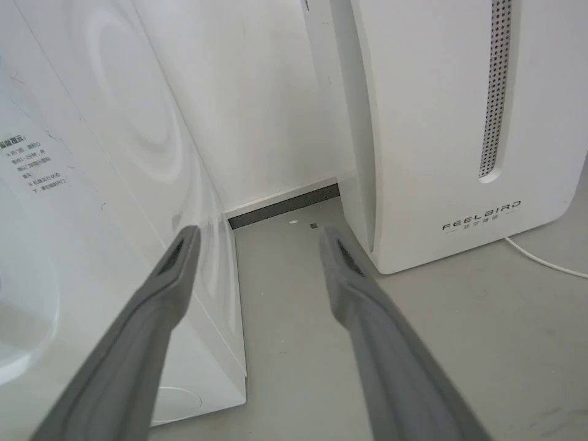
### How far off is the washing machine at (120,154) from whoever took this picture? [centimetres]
29.7 centimetres

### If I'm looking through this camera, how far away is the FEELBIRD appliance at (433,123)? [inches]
17.2 inches

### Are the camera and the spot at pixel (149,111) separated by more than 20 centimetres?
yes

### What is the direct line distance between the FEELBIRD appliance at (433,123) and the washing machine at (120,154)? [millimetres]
403 millimetres

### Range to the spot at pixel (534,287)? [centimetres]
55.6 centimetres

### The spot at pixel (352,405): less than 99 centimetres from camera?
yes

